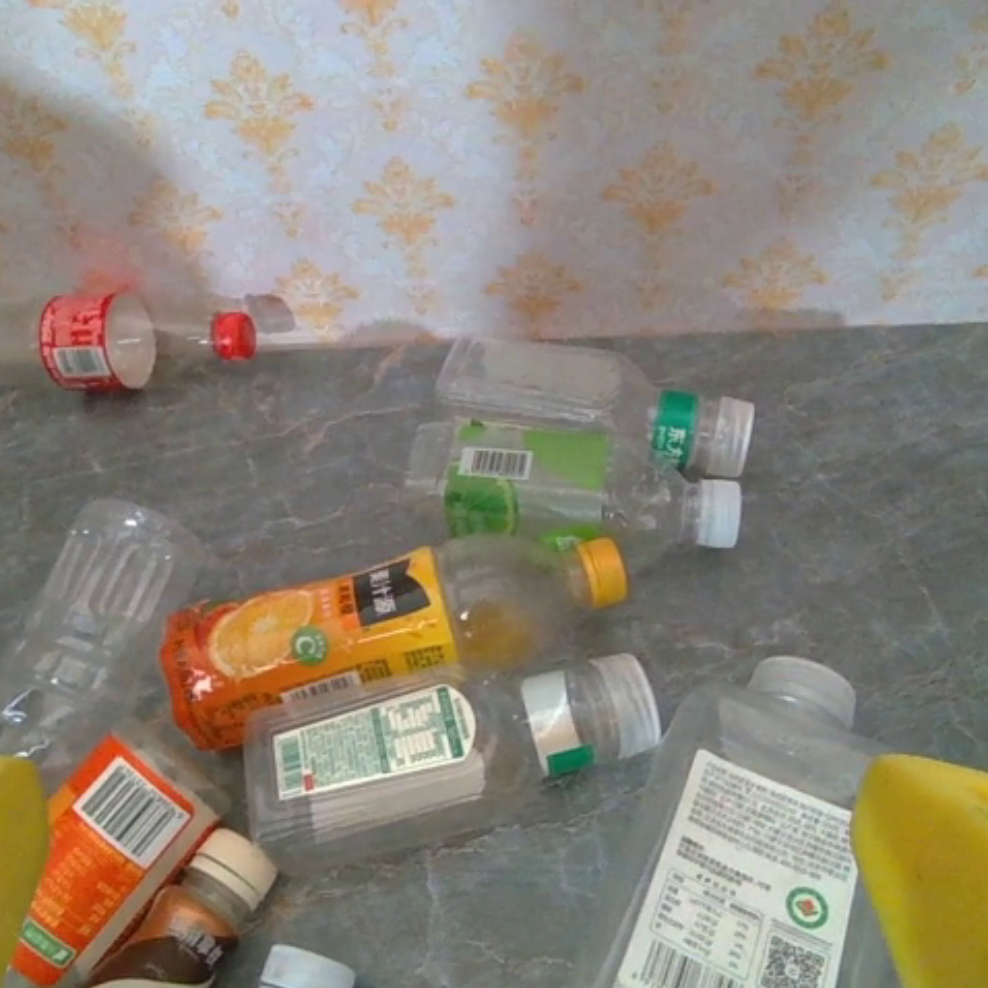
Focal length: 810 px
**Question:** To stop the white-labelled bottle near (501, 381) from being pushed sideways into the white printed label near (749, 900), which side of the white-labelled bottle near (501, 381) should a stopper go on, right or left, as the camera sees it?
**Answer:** right

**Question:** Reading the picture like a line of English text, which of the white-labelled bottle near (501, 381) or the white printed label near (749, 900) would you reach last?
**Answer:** the white printed label

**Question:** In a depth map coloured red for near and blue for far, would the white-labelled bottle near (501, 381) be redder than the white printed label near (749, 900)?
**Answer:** no

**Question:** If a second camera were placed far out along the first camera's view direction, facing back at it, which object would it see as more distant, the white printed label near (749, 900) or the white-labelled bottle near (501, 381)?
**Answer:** the white printed label

